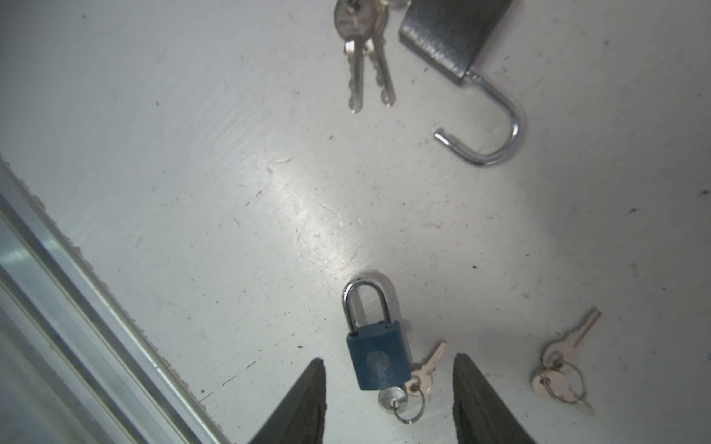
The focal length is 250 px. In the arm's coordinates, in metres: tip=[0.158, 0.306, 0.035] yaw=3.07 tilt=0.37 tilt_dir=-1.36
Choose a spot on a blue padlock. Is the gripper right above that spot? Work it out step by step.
Blue padlock: pixel (377, 346)
Where the gripper would land: (382, 359)
Gap right in the image ~ -0.001 m
Gap up in the image ~ 0.006 m
Image right, in the arm's axes = (cos(yaw), sin(yaw)) = (cos(3.07), sin(3.07)) = (-0.997, 0.072)
Image up, in the arm's axes = (-sin(yaw), cos(yaw)) = (-0.072, -0.997)
Move = gap right * image right + gap up * image up = -0.001 * (-0.997, 0.072) + 0.006 * (-0.072, -0.997) = (0.001, -0.006) m
Target = tip + move = (0.158, 0.306) + (0.001, -0.006) = (0.159, 0.300) m
Distance to move = sqrt(0.001**2 + (-0.006)**2) = 0.006 m
Lined up (within 0.02 m)? 0.006 < 0.02, so yes
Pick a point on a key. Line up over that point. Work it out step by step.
Key: pixel (391, 400)
Where the gripper would land: (382, 359)
Gap right in the image ~ 0.003 m
Gap up in the image ~ -0.027 m
Image right, in the arm's axes = (cos(yaw), sin(yaw)) = (cos(3.07), sin(3.07)) = (-0.997, 0.072)
Image up, in the arm's axes = (-sin(yaw), cos(yaw)) = (-0.072, -0.997)
Move = gap right * image right + gap up * image up = 0.003 * (-0.997, 0.072) + (-0.027) * (-0.072, -0.997) = (-0.001, 0.027) m
Target = tip + move = (0.158, 0.306) + (-0.001, 0.027) = (0.157, 0.333) m
Distance to move = sqrt((-0.001)**2 + 0.027**2) = 0.027 m
Lined up before moving (within 0.02 m)? 0.027 >= 0.02, so no
